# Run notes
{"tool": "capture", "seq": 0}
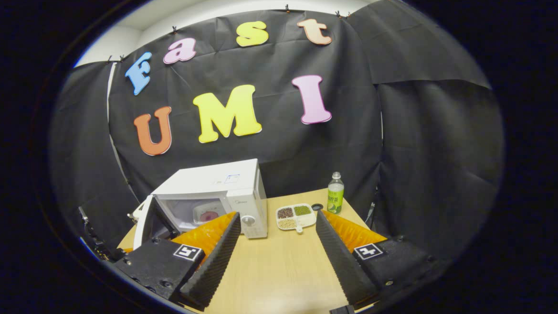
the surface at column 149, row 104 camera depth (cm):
64.3
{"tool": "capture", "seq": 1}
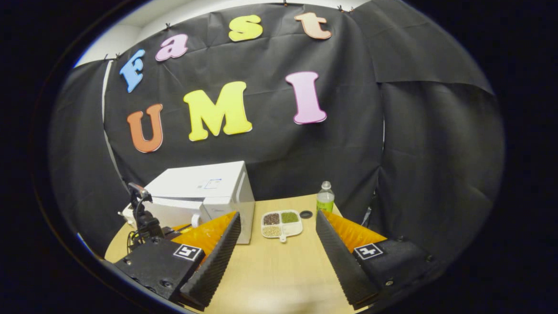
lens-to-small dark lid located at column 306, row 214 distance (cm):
59.8
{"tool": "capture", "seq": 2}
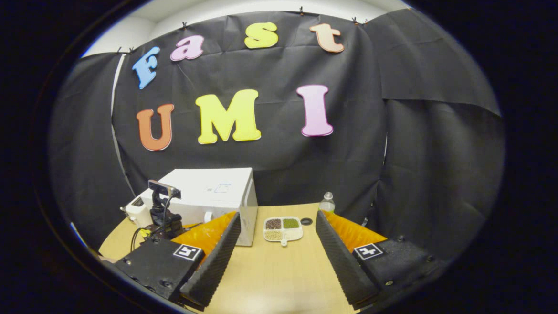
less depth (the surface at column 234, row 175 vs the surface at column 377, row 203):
surface at column 234, row 175
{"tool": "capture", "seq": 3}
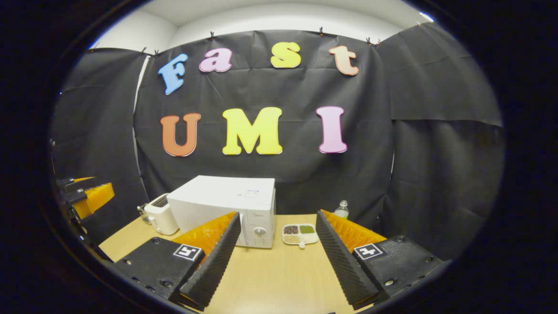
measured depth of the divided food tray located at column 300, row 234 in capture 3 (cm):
60.4
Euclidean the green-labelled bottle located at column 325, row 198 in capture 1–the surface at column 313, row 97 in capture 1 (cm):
55.5
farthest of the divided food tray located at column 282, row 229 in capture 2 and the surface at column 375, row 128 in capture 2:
surface at column 375, row 128 in capture 2
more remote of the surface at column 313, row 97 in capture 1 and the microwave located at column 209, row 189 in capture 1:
surface at column 313, row 97 in capture 1
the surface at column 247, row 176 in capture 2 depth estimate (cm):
60.5
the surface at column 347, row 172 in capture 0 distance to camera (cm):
90.0
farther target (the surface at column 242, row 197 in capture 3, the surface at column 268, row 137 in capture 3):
surface at column 268, row 137 in capture 3
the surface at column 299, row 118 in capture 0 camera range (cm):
80.4
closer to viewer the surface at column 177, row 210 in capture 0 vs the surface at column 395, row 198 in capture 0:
surface at column 177, row 210 in capture 0
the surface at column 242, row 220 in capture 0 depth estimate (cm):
44.2
